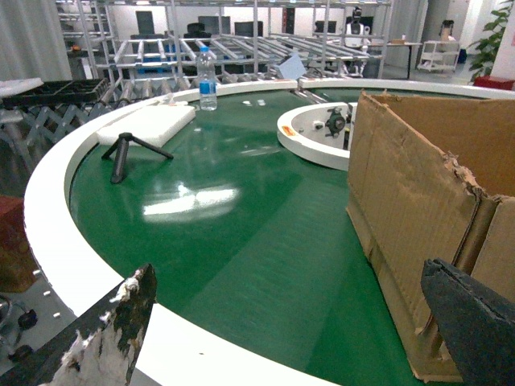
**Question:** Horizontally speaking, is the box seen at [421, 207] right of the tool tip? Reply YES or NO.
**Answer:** YES.

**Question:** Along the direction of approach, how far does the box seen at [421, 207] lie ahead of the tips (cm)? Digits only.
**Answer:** 16.4

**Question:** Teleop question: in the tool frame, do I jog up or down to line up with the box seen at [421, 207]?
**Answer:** down

